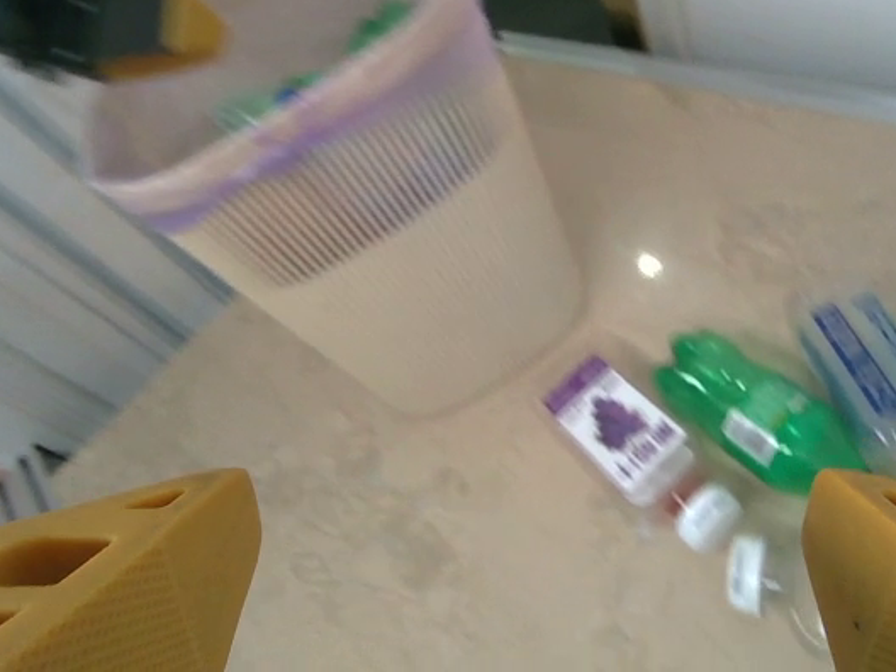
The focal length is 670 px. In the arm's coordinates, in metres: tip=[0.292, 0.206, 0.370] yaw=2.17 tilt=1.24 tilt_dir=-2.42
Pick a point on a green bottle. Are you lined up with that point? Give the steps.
Green bottle: at (772, 426)
Where the gripper would land, going straight down: below the picture
Gap right in the picture ≈ 0.045 m
Gap up in the picture ≈ 0.156 m
Picture right, in the arm's axes = (cos(yaw), sin(yaw)) = (cos(2.17), sin(2.17)) = (-0.564, 0.826)
Picture up, in the arm's axes = (-sin(yaw), cos(yaw)) = (-0.826, -0.564)
Move = gap right × picture right + gap up × picture up = 0.045 × (-0.564, 0.826) + 0.156 × (-0.826, -0.564) = (-0.154, -0.051) m
New position = tip + move = (0.292, 0.206) + (-0.154, -0.051) = (0.138, 0.155) m
Distance to move = √((-0.154)² + (-0.051)²) = 0.162 m
Lined up (within 0.02 m)? 0.162 ≥ 0.02, so no
